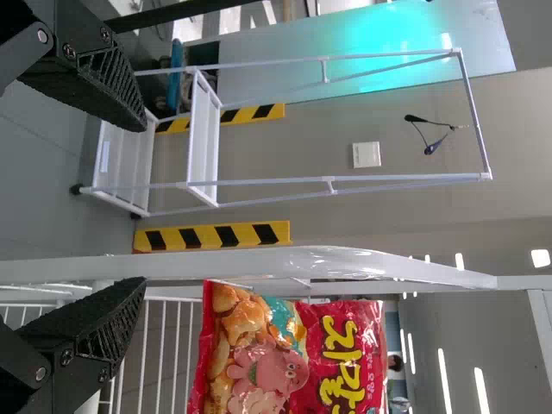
Query: how far is the snack bag at pixel <293, 359> from pixel <463, 228> in real life
Result: 1.35m
Query: I'm wondering how far pixel <148, 115> is from pixel <222, 166>.
Result: 0.50m
Query: How far away does the snack bag at pixel <293, 359> sit from the point where this was shot?
Result: 0.32m
Query: What depth does the camera see pixel <178, 229> at?
Result: 1.65m
Query: From the camera, how far is pixel <156, 16>?
Result: 1.46m
Query: Can you tell me whether pixel <463, 228> or pixel <298, 36> is closer to the camera?
Result: Pixel <463, 228>
Query: Say how far pixel <156, 16> is from pixel <298, 36>.
Result: 0.77m
